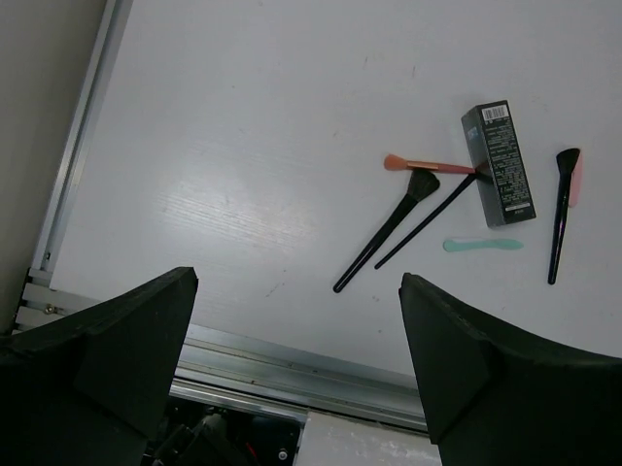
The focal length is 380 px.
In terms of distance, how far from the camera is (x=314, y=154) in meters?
0.479

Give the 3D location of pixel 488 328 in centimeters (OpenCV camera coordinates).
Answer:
(4.1, 2.1, 8.8)

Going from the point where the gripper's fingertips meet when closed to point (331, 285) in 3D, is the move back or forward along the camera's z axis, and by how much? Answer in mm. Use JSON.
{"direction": "forward", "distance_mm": 323}

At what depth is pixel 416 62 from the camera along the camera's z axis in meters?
0.492

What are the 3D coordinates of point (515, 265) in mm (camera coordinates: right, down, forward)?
(262, 37, 486)

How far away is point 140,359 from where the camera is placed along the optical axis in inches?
4.09

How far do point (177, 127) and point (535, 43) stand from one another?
481 mm

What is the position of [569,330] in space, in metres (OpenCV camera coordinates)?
(0.332, 0.121, 0.486)

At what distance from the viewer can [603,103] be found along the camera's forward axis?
50.3 cm

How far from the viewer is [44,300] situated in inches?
18.14

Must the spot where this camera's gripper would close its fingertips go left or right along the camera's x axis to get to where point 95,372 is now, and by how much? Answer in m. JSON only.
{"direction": "left", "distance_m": 0.041}

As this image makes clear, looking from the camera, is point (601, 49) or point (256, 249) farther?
point (601, 49)

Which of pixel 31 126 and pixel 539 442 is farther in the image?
pixel 31 126

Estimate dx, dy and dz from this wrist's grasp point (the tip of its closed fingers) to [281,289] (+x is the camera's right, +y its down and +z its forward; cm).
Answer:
(-3.0, 4.9, 32.0)

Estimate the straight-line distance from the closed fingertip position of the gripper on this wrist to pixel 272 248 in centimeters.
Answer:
32.4

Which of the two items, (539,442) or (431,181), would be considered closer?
(539,442)

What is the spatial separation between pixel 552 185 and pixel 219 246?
0.435m

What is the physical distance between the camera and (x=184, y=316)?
5.49 inches

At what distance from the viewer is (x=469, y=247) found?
1.588 feet

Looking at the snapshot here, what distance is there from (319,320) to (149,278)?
0.701 feet

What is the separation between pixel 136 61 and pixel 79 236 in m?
0.228

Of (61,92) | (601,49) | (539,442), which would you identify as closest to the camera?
(539,442)

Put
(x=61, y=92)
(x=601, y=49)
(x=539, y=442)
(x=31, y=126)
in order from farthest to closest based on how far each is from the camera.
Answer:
(x=601, y=49), (x=61, y=92), (x=31, y=126), (x=539, y=442)

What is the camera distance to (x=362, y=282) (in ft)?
1.557

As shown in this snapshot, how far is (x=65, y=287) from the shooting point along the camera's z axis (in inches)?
17.93

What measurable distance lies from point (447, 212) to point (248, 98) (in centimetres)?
29.0

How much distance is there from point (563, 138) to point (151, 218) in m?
0.540
